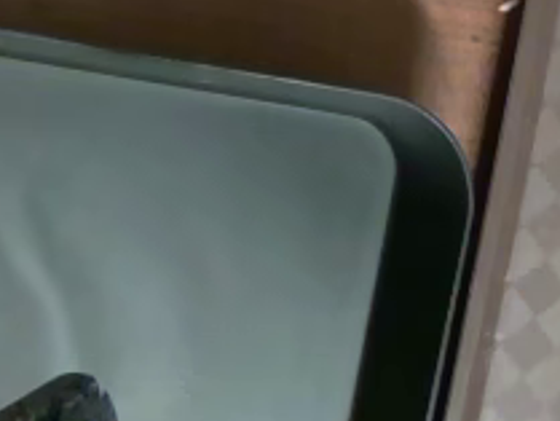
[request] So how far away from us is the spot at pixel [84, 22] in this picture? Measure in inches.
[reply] Relative to the camera, the spot at pixel [84, 22] sits at a depth of 9.0 inches.
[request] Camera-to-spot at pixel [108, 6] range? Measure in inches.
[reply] Along the camera's viewing axis, the spot at pixel [108, 6] is 9.0 inches out.
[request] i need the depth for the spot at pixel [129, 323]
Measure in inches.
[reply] Along the camera's viewing axis, the spot at pixel [129, 323] is 9.5 inches out.
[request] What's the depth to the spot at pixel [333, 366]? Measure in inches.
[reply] Looking through the camera, the spot at pixel [333, 366] is about 9.7 inches away.
